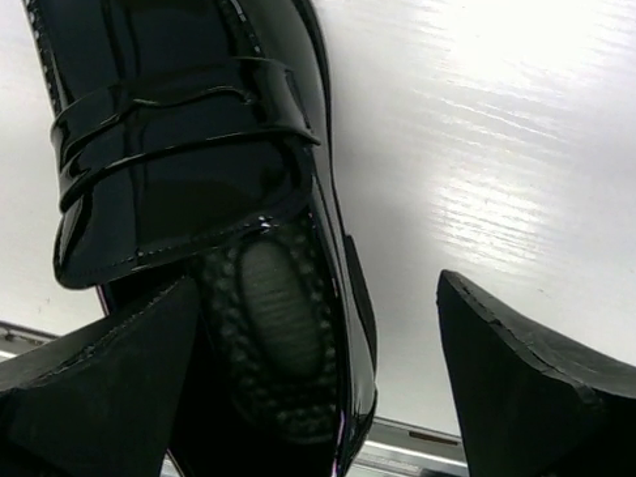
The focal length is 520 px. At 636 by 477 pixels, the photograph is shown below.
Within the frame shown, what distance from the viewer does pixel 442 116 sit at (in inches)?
8.81

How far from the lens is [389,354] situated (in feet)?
0.880

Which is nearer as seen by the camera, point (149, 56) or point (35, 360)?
point (35, 360)

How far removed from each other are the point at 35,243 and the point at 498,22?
0.798ft

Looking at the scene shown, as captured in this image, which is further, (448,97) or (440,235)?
(440,235)

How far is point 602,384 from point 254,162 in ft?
0.368

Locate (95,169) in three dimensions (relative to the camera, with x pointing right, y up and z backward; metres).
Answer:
(-0.068, 0.021, -0.159)

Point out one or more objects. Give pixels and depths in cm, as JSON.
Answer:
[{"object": "black loafer", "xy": [175, 124], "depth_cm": 15.9}, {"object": "counter", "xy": [541, 98], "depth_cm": 21.7}]

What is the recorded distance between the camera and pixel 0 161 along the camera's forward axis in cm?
25.1

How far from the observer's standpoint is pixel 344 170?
9.30 inches

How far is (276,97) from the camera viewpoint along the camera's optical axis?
0.538 ft

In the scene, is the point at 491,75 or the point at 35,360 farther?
the point at 491,75

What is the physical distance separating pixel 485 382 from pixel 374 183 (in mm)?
143

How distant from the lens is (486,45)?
0.694 feet

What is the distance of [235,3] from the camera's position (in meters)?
0.167

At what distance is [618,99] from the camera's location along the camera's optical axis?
0.702 feet

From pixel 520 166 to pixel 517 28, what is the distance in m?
0.059

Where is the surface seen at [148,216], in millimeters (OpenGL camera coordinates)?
(-49, 7, -152)
